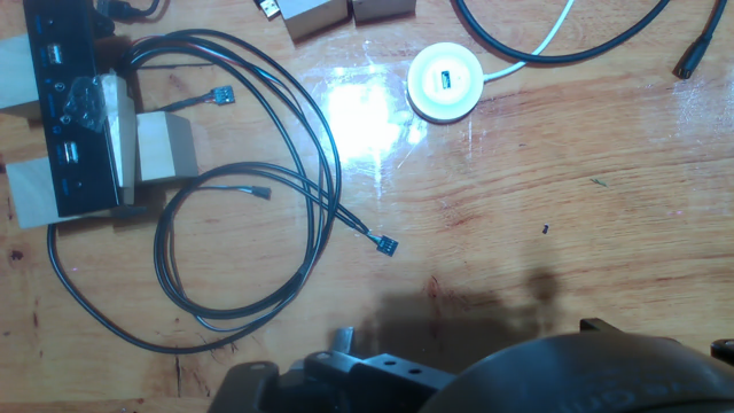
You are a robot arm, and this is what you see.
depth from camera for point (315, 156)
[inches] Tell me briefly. Point (315, 156) sits 16.7 inches from the camera.
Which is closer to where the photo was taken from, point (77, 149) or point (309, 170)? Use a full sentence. When point (77, 149) and point (309, 170) are compared by distance to the camera, the closer is point (77, 149).
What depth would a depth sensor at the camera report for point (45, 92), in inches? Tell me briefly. The depth at point (45, 92) is 13.5 inches.
